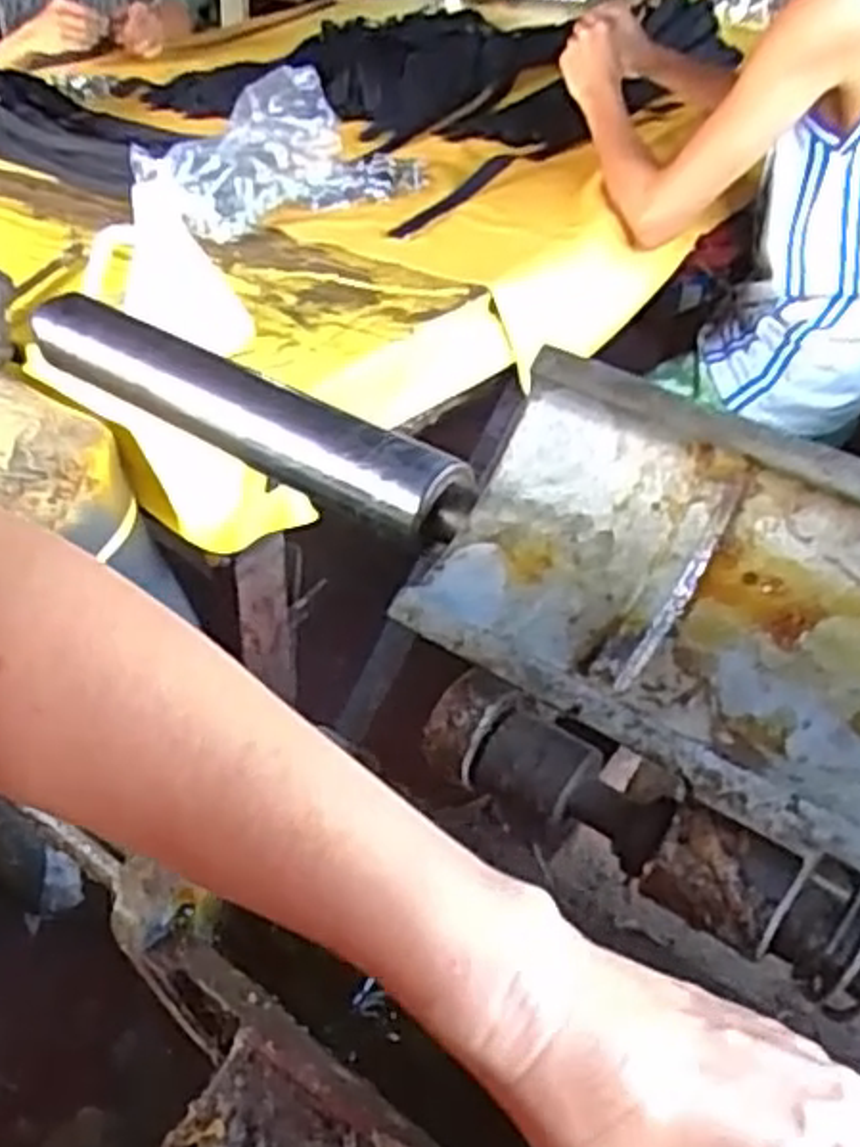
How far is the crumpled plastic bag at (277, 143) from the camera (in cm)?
133.5
